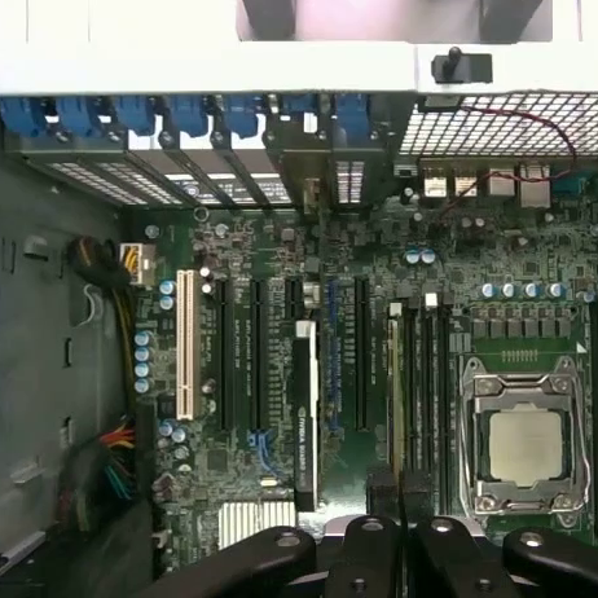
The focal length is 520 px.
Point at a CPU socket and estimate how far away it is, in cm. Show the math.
Pixel: (523, 458)
Opposite edges: (523, 374), (525, 513)
Size in pixels = √((525 - 523)² + (513 - 374)²) = 139 px
Actual size ≈ 8.3 cm
Distance from the camera = focal length · actual size / size in pixels = 520 · 8.3 / 139 = 31.1 cm
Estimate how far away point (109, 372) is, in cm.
28.6
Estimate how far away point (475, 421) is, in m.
0.304
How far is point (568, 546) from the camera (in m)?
0.101
